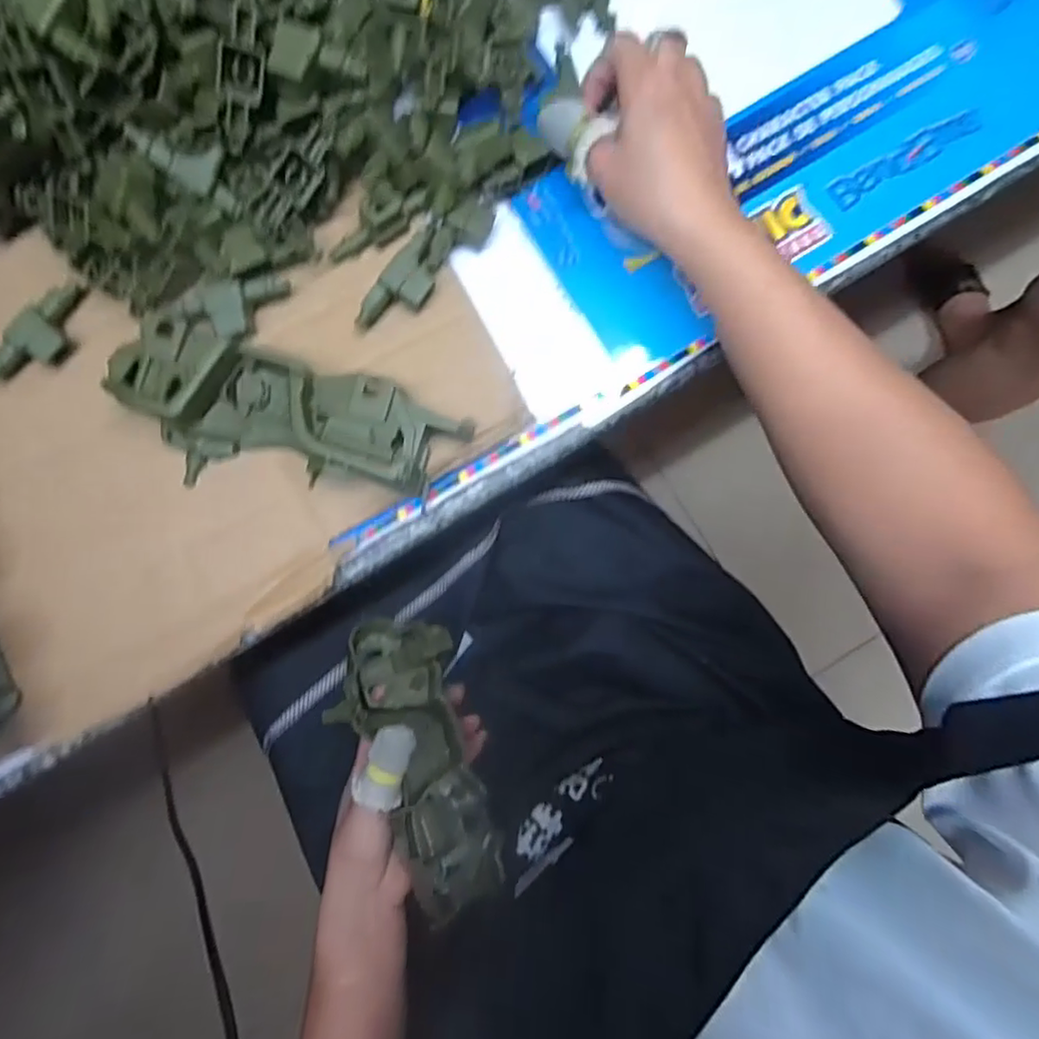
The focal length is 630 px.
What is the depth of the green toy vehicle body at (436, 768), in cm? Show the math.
Opposite edges: (374, 619), (448, 924)
Real span ≈ 19.8 cm
Span in the image = √((448 - 374)² + (924 - 619)²) = 314 px
Distance = focal length × real span / span in the image = 630 × 19.8 / 314 = 39.7 cm
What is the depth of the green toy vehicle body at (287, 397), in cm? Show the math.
Opposite edges: (104, 376), (427, 474)
Real span ≈ 17.6 cm
Span in the image = √((427 - 104)² + (474 - 376)²) = 338 px
Distance = focal length × real span / span in the image = 630 × 17.6 / 338 = 32.8 cm
